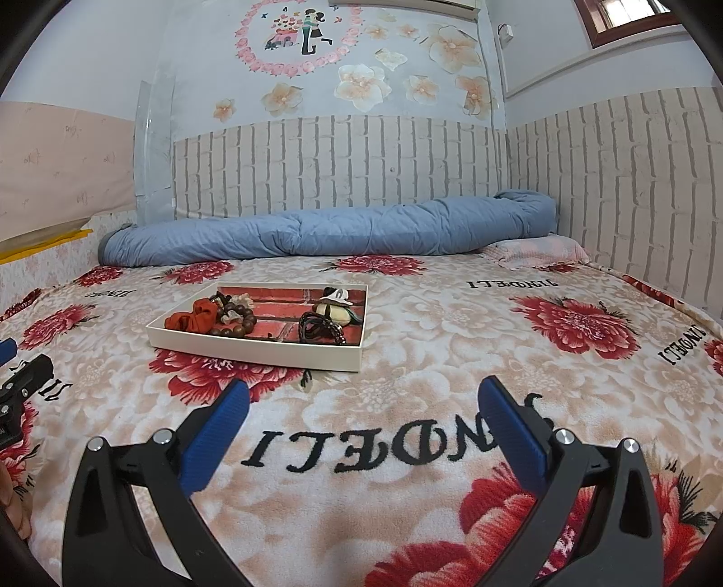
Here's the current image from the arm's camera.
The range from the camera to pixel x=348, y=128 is 1180 mm.
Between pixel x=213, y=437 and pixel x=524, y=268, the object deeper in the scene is pixel x=524, y=268.
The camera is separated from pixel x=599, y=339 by 341 mm.
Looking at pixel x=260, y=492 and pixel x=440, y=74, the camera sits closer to pixel x=260, y=492.
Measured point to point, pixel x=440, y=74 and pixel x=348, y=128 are 611 mm apart.
